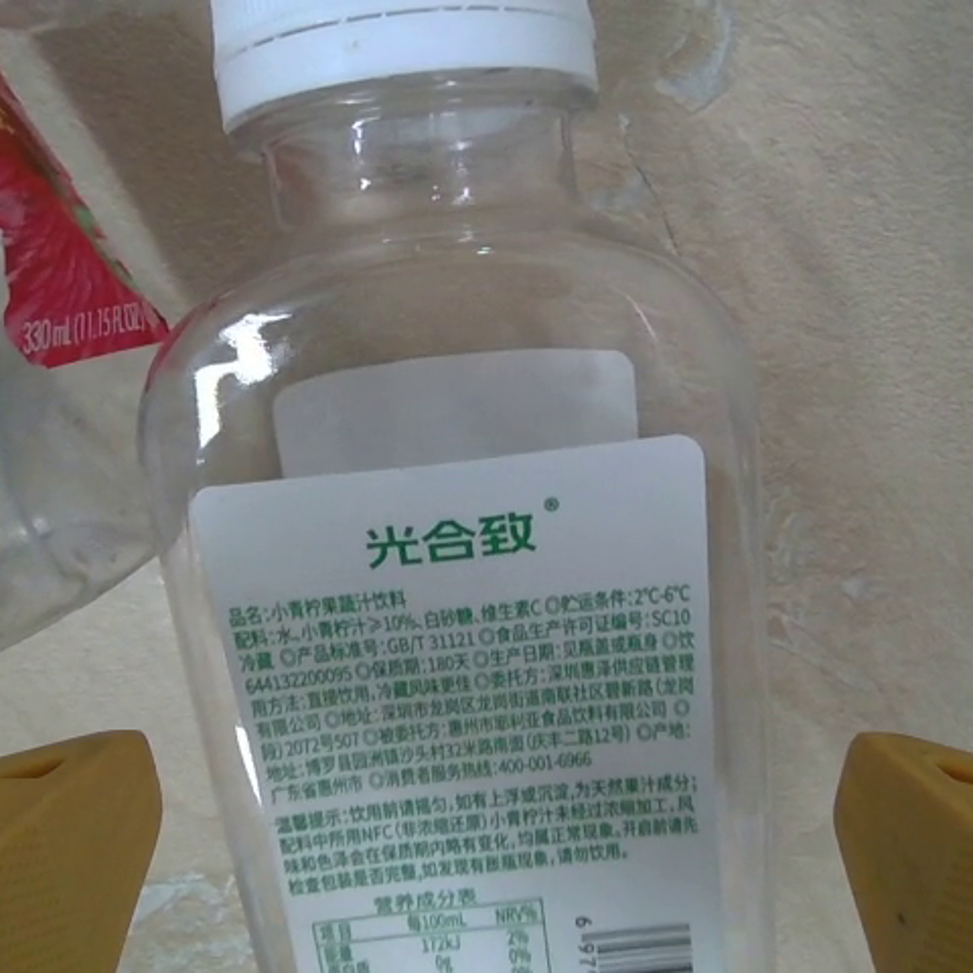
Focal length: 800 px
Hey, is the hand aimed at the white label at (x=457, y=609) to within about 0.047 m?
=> Yep.
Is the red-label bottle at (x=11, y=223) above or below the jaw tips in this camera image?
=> Above.
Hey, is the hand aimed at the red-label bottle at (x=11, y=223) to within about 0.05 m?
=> Nope.
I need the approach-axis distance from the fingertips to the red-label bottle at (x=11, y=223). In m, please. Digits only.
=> 0.013
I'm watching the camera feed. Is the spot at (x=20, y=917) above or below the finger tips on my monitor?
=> Below.
